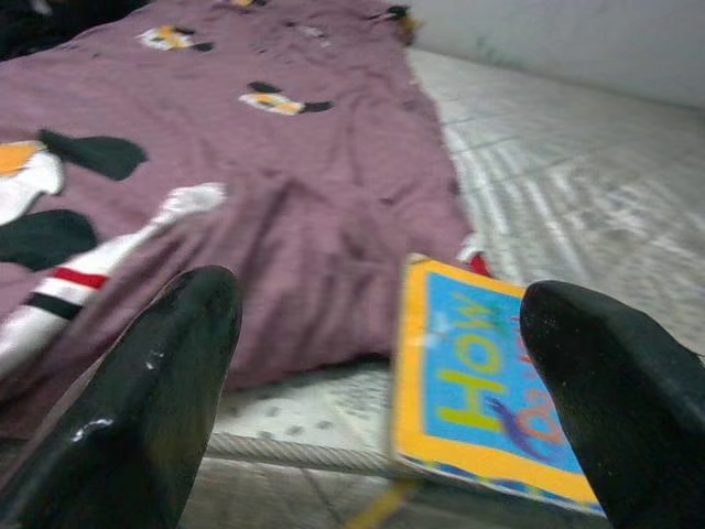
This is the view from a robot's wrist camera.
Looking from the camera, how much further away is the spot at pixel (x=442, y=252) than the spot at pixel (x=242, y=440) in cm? 14.6
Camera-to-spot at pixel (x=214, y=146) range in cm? 48.1
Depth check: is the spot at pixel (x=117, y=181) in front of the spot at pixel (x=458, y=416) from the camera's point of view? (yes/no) No
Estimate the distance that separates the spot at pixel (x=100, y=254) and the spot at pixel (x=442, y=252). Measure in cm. 26.2
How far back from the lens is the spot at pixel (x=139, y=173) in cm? 39.8
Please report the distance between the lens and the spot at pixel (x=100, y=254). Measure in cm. 21.1
